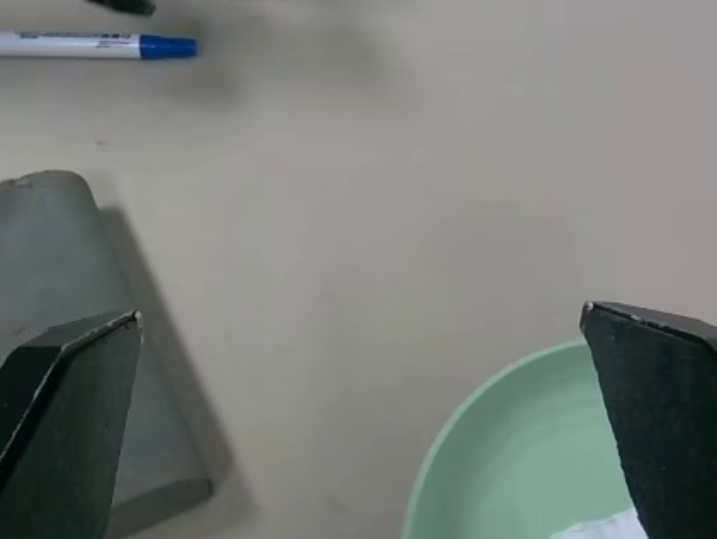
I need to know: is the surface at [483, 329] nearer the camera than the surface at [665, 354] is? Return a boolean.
False

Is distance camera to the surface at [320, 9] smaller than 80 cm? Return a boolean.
True

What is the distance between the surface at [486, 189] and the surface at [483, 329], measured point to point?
7.8 cm

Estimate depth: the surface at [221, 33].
37.5 cm

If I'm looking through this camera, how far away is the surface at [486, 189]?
31.9 cm

